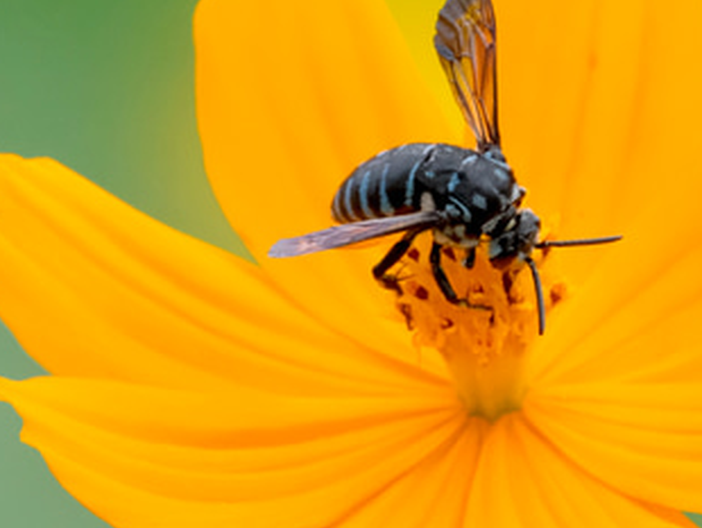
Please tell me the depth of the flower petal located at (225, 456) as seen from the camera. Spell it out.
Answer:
Fourteen centimetres.
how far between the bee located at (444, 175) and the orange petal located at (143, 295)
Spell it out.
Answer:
Two centimetres.
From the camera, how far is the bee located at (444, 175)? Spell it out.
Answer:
Fourteen centimetres.
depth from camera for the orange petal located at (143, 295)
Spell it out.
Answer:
Fifteen centimetres.
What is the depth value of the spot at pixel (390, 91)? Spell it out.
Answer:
Sixteen centimetres.
